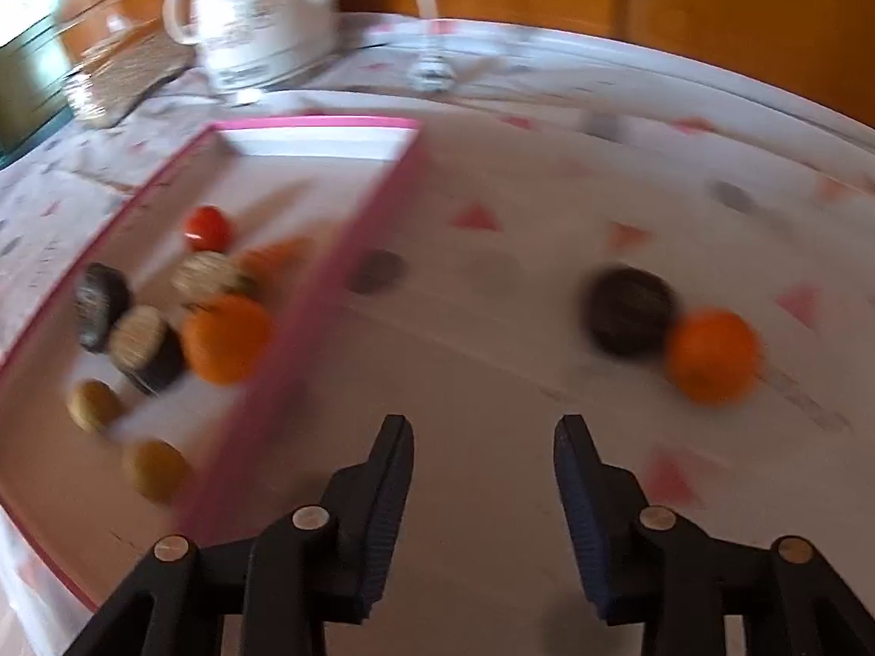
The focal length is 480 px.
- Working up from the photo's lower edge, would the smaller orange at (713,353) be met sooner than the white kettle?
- Yes.
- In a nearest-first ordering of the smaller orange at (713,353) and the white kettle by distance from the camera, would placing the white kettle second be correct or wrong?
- Correct.
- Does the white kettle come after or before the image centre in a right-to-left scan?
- After.
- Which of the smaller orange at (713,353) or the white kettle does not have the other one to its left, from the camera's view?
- The white kettle.
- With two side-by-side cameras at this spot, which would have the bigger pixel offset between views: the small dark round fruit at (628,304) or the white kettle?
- The small dark round fruit.
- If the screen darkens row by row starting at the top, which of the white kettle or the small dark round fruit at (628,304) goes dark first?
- The white kettle.
